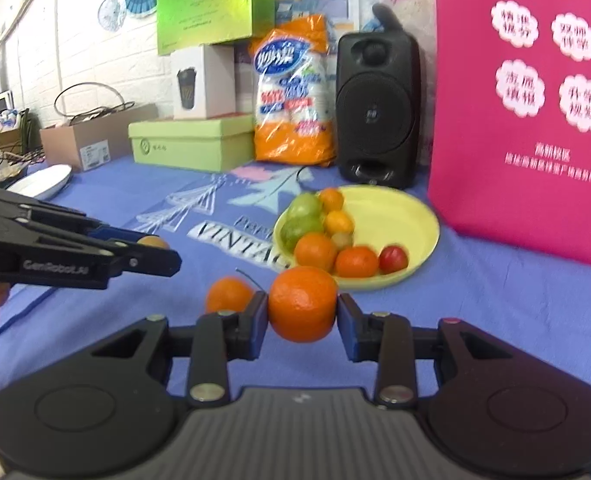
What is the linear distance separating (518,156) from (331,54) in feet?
1.249

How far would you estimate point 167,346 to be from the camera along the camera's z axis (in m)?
0.083

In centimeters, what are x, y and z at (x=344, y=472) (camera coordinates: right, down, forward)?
(0.7, 3.6, 3.9)

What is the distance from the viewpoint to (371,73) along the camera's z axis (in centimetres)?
39.9

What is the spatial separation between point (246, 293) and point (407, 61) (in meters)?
0.357

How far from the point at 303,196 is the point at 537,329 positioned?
0.983 ft

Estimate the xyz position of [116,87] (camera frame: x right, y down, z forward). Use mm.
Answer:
(-572, -474, 822)

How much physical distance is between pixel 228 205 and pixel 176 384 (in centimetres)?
30.5

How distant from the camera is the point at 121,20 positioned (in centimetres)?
67.9

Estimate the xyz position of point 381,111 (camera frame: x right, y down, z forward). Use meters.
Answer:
(0.120, -0.179, 0.413)

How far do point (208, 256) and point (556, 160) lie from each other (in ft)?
1.392

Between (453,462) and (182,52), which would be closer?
(453,462)

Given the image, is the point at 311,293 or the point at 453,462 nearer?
the point at 453,462

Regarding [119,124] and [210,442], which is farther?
[119,124]

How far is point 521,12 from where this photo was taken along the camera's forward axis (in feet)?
0.859

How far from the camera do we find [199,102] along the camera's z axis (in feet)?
1.859

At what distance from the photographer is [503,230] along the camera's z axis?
1.031 ft

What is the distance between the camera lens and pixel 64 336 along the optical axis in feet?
0.784

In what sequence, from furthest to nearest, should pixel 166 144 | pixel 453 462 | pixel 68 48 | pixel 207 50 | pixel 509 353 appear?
pixel 68 48 > pixel 166 144 > pixel 207 50 > pixel 509 353 > pixel 453 462

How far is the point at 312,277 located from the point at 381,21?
0.459 metres

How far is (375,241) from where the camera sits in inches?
13.95

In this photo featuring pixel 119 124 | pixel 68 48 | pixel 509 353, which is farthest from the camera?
pixel 68 48

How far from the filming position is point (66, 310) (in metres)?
0.269
